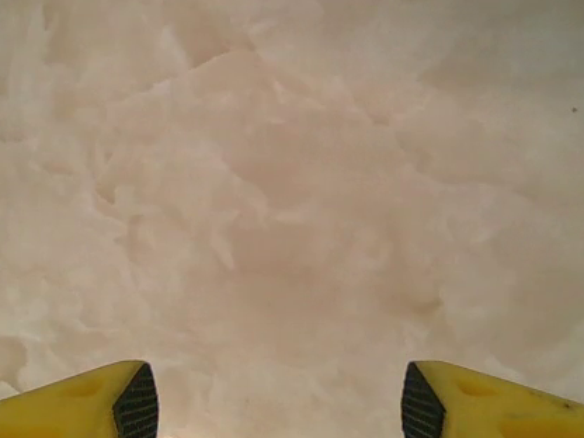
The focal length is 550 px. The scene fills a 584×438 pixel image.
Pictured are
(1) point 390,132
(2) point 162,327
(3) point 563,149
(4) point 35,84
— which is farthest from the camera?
(4) point 35,84

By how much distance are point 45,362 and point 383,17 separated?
0.226 m

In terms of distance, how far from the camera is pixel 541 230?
192mm

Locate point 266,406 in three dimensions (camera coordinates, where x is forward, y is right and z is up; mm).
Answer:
(230, -11, -76)

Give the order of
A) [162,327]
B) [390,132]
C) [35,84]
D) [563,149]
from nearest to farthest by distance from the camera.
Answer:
[563,149] → [390,132] → [162,327] → [35,84]

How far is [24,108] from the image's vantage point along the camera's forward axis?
0.281 meters

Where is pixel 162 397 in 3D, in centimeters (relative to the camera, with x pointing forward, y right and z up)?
(24.9, -5.8, -7.9)

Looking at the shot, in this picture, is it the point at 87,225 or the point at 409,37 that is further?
the point at 87,225

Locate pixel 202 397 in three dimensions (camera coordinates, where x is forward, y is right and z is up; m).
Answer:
(0.241, -0.038, -0.076)

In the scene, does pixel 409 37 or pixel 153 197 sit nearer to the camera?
pixel 409 37

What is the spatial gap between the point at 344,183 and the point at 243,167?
45 mm

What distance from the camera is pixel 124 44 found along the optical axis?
25.7 cm

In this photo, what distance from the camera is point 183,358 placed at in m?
0.244

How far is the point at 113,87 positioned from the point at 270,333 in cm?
13.7

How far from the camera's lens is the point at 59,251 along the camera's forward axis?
271 millimetres

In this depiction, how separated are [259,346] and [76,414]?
6.35 inches

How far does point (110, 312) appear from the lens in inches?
10.22

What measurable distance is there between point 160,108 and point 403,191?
0.384 feet

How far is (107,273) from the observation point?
0.853ft

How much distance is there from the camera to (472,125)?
0.199 metres

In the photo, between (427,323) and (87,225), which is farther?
(87,225)

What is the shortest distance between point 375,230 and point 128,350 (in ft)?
0.419

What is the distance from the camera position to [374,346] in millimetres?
213
